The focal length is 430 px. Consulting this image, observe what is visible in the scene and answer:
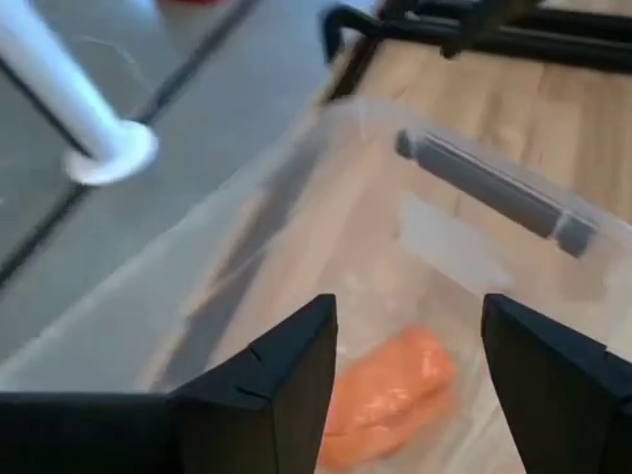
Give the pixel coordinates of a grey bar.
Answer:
(494, 198)

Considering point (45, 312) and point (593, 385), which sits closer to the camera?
point (593, 385)

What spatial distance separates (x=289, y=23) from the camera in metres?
1.919

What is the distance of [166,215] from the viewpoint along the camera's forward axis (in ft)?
4.628

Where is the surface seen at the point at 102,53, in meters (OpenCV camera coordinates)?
(-0.952, -0.823, 2.009)

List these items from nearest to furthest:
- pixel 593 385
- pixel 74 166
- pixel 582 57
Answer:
pixel 593 385
pixel 582 57
pixel 74 166

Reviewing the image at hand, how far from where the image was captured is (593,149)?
0.380 m

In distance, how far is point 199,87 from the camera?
175.2cm

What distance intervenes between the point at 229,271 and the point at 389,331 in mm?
149

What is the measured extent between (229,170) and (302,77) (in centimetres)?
51.7

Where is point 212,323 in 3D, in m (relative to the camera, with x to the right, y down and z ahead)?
(-0.083, 0.070, 0.356)

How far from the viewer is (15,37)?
113.8 cm

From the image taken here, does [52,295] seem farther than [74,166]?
No

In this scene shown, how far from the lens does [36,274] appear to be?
137.6 centimetres

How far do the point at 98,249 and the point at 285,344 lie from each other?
1.469 meters

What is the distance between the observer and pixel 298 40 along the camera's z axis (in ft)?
6.032

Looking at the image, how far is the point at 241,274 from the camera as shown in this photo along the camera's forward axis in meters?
0.377

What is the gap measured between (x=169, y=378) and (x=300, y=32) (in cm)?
182.7
